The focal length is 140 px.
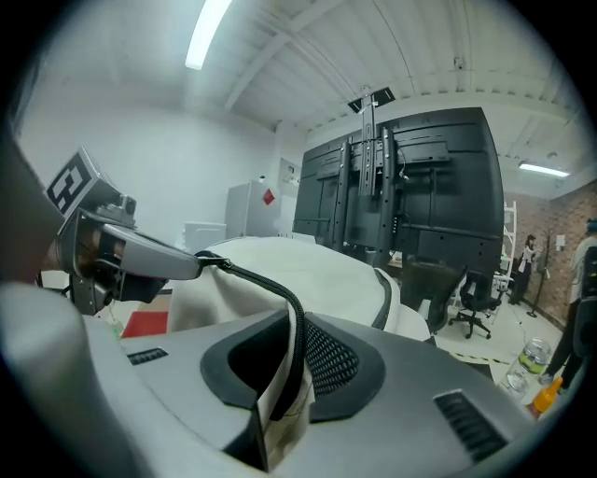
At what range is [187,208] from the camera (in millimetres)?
1527

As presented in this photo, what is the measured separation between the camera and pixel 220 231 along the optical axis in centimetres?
101.3

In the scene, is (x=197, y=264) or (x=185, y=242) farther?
(x=185, y=242)

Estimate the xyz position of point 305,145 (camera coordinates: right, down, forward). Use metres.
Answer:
(0.158, -1.875, 2.518)

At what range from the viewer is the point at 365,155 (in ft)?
1.87

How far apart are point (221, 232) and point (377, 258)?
1.05 meters

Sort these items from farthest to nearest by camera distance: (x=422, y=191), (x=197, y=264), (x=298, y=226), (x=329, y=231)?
(x=298, y=226), (x=329, y=231), (x=422, y=191), (x=197, y=264)

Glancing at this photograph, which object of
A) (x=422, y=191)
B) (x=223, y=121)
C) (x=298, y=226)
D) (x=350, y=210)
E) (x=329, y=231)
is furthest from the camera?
(x=223, y=121)

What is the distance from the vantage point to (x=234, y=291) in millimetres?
131

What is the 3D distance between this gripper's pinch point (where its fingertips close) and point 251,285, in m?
0.04

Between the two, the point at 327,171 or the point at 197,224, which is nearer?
the point at 327,171

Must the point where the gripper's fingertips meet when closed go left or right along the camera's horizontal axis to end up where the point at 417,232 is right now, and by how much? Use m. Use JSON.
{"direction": "right", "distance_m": 0.479}

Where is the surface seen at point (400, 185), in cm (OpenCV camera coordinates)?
(45.2, -23.5, 51.8)

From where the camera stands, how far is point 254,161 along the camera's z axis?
6.651ft

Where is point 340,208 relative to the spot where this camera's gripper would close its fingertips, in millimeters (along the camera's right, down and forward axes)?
(208, -193, 524)

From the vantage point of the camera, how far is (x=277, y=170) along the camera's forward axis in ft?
7.15

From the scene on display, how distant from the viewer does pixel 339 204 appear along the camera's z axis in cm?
63.6

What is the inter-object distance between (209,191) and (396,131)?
6.753 feet

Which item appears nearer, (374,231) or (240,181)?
(374,231)

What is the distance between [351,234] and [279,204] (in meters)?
1.33

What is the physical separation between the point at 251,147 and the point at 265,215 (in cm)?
125.1

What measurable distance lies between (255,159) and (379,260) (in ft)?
7.49

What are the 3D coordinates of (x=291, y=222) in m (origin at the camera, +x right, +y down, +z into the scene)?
(-0.109, -0.289, 2.496)

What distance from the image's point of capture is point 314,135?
2363 mm

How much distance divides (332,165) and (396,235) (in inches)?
20.04

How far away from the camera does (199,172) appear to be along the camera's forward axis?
5.086 feet
